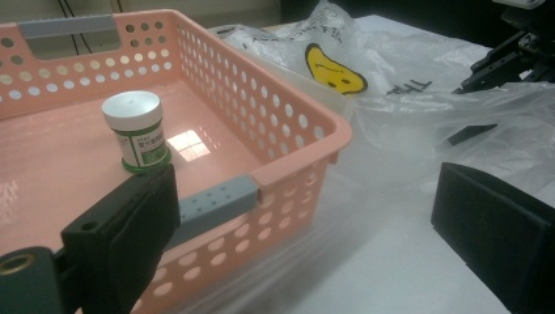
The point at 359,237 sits 0.205 metres from the camera.
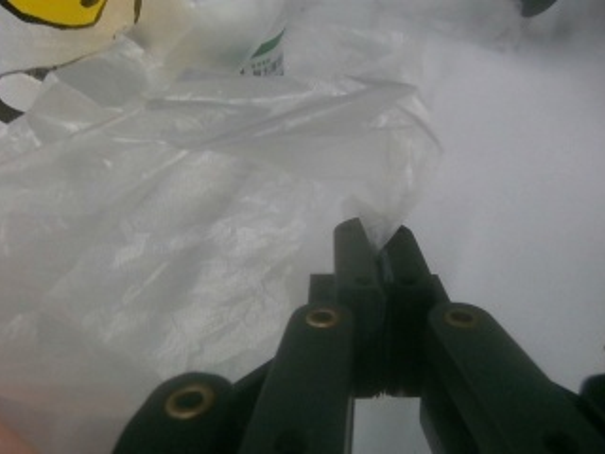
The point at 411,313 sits 0.082 metres from the camera.
